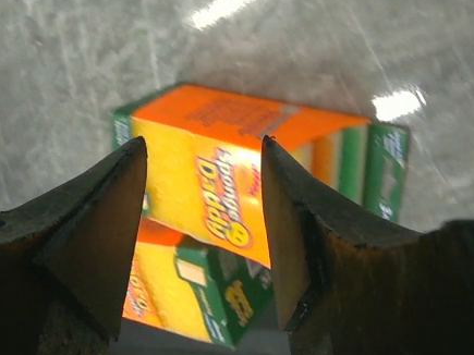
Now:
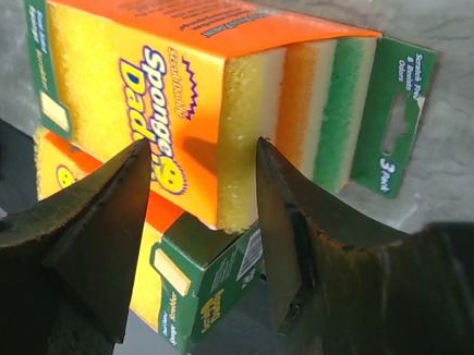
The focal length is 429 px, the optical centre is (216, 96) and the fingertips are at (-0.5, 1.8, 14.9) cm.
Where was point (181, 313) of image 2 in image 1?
[212, 303]
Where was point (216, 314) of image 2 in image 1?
[247, 308]
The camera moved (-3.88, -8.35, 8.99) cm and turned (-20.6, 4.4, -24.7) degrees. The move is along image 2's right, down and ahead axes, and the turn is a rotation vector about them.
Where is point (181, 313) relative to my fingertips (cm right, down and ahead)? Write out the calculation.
In image 1: (212, 303)
Lens distortion: small
With the camera's turn undone = (212, 303) rotated by (20.6, -4.4, 24.7) degrees = (134, 115)
Disparity in y = 115 - 313 = -198 px
Pixels from centre = 115 - 96 = 19 px
Depth = (focal length · move down - pixels from centre · move ahead) / disparity = (429 · (-8.35) - 19 · 8.99) / (-198) = (-3582.15 - 170.81) / (-198) = -3752.96 / (-198) = 19.0 cm
Right of the camera = (x - centre x) · depth / focal length = (181 - 216) · 19.0 / 429 = -1.6 cm
Down from the camera = (y - centre y) · depth / focal length = (313 - 96) · 19.0 / 429 = 9.6 cm
From the fingertips = (right, down, depth) - fingertips = (-1.6, 9.6, 19.0) - (-0.5, 1.8, 14.9) = (-1.1, 7.8, 4.1) cm
Would closing now pinch that exact spot? no
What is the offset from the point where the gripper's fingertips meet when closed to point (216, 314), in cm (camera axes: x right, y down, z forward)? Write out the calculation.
In image 1: (247, 308)
Lens distortion: small
With the camera's turn undone = (247, 308) rotated by (20.6, -4.4, 24.7) degrees = (162, 131)
Disparity in y = 131 - 314 = -183 px
Pixels from centre = 131 - 96 = 35 px
Depth = (focal length · move down - pixels from centre · move ahead) / disparity = (429 · (-8.35) - 35 · 8.99) / (-183) = (-3582.15 - 314.65) / (-183) = -3896.8 / (-183) = 21.3 cm
Right of the camera = (x - centre x) · depth / focal length = (216 - 216) · 21.3 / 429 = 0.0 cm
Down from the camera = (y - centre y) · depth / focal length = (314 - 96) · 21.3 / 429 = 10.8 cm
From the fingertips = (right, down, depth) - fingertips = (0.0, 10.8, 21.3) - (-0.5, 1.8, 14.9) = (0.5, 9.0, 6.4) cm
Would closing now pinch that exact spot? no
